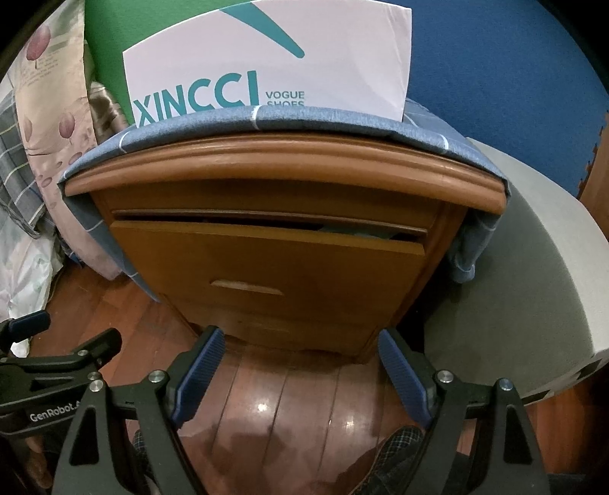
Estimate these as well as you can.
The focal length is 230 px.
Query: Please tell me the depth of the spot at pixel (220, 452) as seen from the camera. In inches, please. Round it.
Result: Around 14 in.
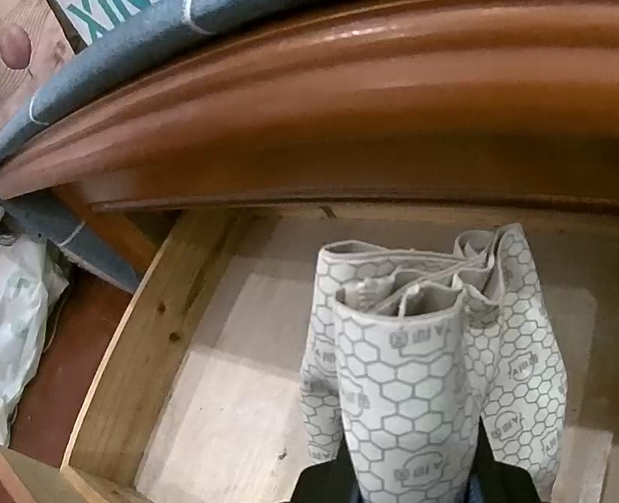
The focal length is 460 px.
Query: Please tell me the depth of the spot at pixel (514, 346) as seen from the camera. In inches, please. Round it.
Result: Around 4 in.
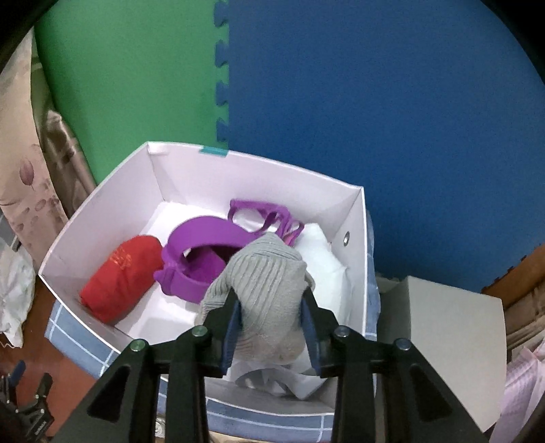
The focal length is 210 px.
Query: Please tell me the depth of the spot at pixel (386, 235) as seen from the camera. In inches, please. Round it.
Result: Around 17 in.
